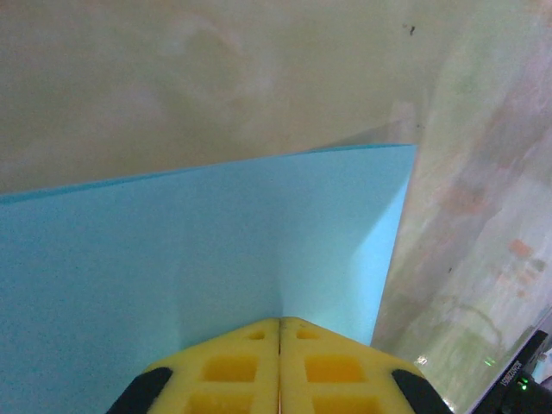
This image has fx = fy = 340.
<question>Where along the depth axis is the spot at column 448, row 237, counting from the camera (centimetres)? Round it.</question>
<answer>Somewhere near 15 centimetres.</answer>
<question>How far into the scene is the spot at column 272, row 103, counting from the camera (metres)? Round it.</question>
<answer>Its depth is about 0.07 metres.</answer>
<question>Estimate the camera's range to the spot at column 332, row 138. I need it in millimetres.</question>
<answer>Maybe 83 millimetres.</answer>
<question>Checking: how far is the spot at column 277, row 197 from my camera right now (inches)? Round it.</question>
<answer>About 3 inches from the camera.</answer>
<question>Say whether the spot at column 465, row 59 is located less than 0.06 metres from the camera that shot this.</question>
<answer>no</answer>
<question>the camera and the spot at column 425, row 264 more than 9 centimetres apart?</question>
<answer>yes</answer>
